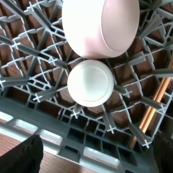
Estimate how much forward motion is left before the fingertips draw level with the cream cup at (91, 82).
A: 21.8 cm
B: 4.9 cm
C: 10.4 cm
C
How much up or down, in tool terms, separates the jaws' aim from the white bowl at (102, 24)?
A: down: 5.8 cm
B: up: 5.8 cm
B
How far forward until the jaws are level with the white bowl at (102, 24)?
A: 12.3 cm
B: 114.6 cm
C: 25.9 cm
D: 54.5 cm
A
